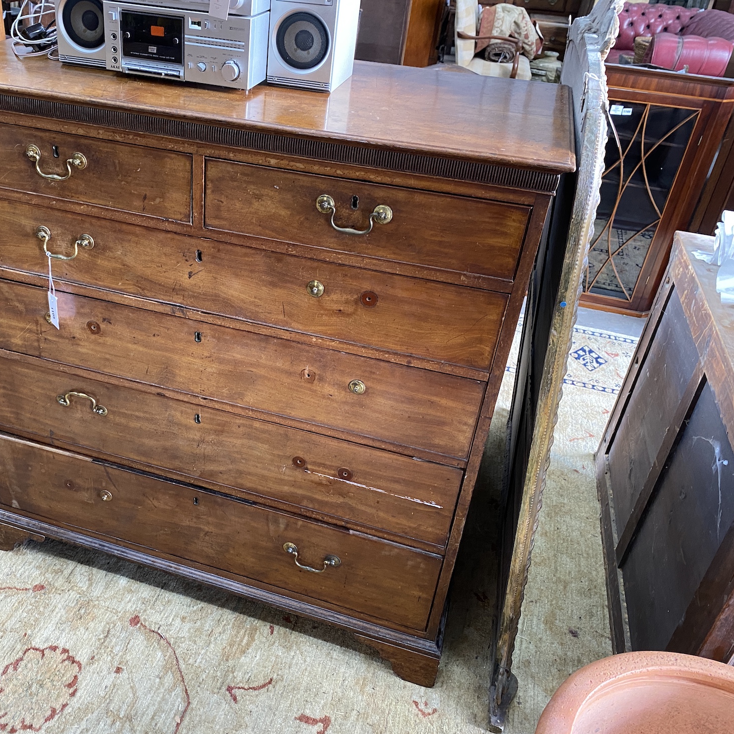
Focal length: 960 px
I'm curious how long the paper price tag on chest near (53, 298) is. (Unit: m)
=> 0.14 metres, roughly.
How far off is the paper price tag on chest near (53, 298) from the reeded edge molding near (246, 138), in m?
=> That's roughly 0.51 metres.
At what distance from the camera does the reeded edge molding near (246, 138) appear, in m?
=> About 1.49 metres from the camera.
